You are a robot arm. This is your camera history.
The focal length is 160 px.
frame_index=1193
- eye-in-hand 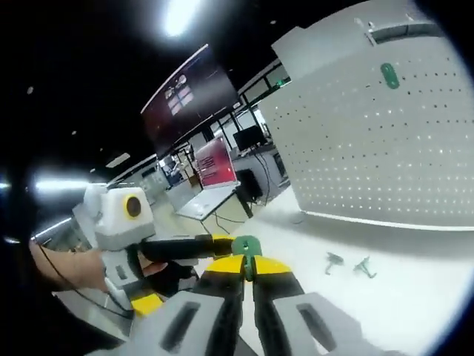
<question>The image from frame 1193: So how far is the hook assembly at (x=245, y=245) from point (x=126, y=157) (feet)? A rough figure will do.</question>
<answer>20 feet</answer>
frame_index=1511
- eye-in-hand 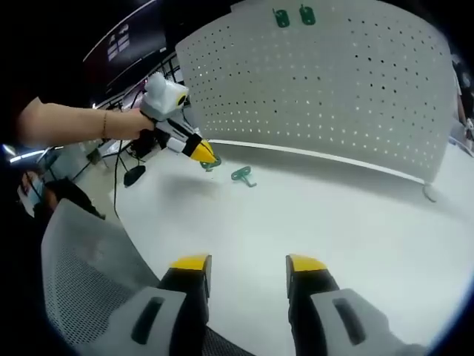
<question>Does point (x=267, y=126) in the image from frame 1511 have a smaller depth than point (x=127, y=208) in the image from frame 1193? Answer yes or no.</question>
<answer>No</answer>
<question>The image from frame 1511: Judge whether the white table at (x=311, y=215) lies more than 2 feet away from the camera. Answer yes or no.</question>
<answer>No</answer>
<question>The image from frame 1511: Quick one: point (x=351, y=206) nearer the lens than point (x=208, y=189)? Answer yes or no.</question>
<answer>Yes</answer>
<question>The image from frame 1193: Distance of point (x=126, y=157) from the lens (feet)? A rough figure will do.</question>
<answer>14 feet</answer>
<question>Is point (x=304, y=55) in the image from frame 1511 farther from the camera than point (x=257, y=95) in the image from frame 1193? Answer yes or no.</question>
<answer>No</answer>
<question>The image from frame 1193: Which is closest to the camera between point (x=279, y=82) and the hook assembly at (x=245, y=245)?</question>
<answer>The hook assembly at (x=245, y=245)</answer>
